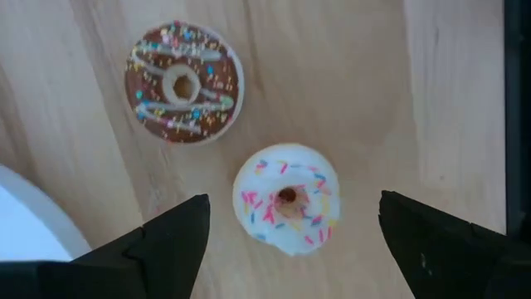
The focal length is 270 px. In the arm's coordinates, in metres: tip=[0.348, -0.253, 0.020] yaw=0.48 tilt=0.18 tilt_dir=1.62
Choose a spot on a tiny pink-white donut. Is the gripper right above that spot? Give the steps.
Tiny pink-white donut: pixel (286, 199)
Going straight down, the gripper lands at: (289, 192)
Error right in the picture ≈ -0.001 m
Error up in the picture ≈ -0.004 m
Picture right, in the arm's axes = (cos(yaw), sin(yaw)) = (cos(0.48), sin(0.48)) = (0.887, 0.462)
Picture up, in the arm's axes = (-sin(yaw), cos(yaw)) = (-0.462, 0.887)
Move = error right * picture right + error up * picture up = -0.001 * (0.887, 0.462) + (-0.004) * (-0.462, 0.887) = (0.001, -0.004) m
Target = tip + move = (0.348, -0.253) + (0.001, -0.004) = (0.349, -0.257) m
Distance to move = sqrt(0.001^2 + (-0.004)^2) = 0.004 m
Lined up (within 0.02 m)? 0.004 < 0.02, so yes
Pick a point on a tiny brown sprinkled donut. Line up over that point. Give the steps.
Tiny brown sprinkled donut: pixel (183, 83)
Going straight down, the gripper lands at: (289, 192)
Error right in the picture ≈ -0.043 m
Error up in the picture ≈ 0.046 m
Picture right, in the arm's axes = (cos(yaw), sin(yaw)) = (cos(0.48), sin(0.48)) = (0.887, 0.462)
Picture up, in the arm's axes = (-sin(yaw), cos(yaw)) = (-0.462, 0.887)
Move = error right * picture right + error up * picture up = -0.043 * (0.887, 0.462) + 0.046 * (-0.462, 0.887) = (-0.059, 0.021) m
Target = tip + move = (0.348, -0.253) + (-0.059, 0.021) = (0.289, -0.232) m
Distance to move = sqrt((-0.059)^2 + 0.021^2) = 0.063 m
Lined up already (within 0.02 m)? 0.063 >= 0.02, so no
